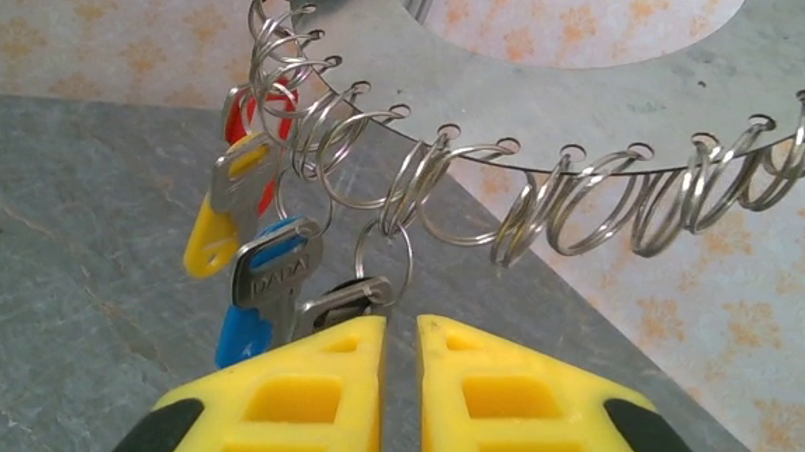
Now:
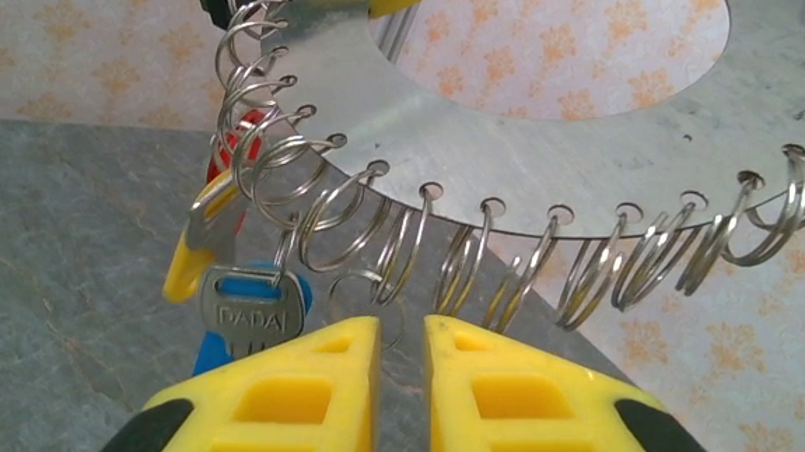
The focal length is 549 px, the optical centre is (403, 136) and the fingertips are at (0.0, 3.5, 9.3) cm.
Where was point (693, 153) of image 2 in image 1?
[706, 98]
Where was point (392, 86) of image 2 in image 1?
[415, 38]
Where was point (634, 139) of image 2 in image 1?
[649, 85]
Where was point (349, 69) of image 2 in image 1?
[374, 23]
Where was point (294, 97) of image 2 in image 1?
[321, 49]
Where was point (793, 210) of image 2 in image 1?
[799, 154]
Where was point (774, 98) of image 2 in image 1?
[792, 48]
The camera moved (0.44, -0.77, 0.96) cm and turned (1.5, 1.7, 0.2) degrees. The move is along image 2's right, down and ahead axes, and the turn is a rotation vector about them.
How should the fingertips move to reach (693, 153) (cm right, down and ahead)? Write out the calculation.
Same point in image 1: (706, 98)
Lens distortion: small
Without the rotation = (706, 98) rotated by (-1.5, -1.7, -0.2) degrees = (685, 112)
Parallax in y = 112 - 153 = -41 px
Pixels from centre = 112 - 136 = -24 px
Depth = (focal length * move down - pixels from centre * move ahead) / parallax = (549 * (-0.77) - (-24) * 0.96) / (-41) = (-422.73 - (-23.04)) / (-41) = -399.69 / (-41) = 9.7 cm
Right of the camera = (x - centre x) * depth / focal length = (693 - 403) * 9.7 / 549 = 5.1 cm
Down from the camera = (y - centre y) * depth / focal length = (153 - 136) * 9.7 / 549 = 0.3 cm
From the fingertips = (right, down, depth) - fingertips = (5.1, 0.3, 9.7) - (0.0, 3.5, 9.3) = (5.1, -3.2, 0.4) cm
Is that point where the fingertips would close? no
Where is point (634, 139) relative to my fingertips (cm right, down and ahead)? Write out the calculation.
Same point in image 1: (649, 85)
Lens distortion: small
Without the rotation = (649, 85) rotated by (-1.5, -1.7, -0.2) degrees = (629, 99)
Parallax in y = 99 - 139 = -40 px
Pixels from centre = 99 - 136 = -37 px
Depth = (focal length * move down - pixels from centre * move ahead) / parallax = (549 * (-0.77) - (-37) * 0.96) / (-40) = (-422.73 - (-35.52)) / (-40) = -387.21 / (-40) = 9.7 cm
Right of the camera = (x - centre x) * depth / focal length = (634 - 403) * 9.7 / 549 = 4.1 cm
Down from the camera = (y - centre y) * depth / focal length = (139 - 136) * 9.7 / 549 = 0.1 cm
From the fingertips = (right, down, depth) - fingertips = (4.1, 0.1, 9.7) - (0.0, 3.5, 9.3) = (4.1, -3.4, 0.4) cm
Is that point where the fingertips would close? no
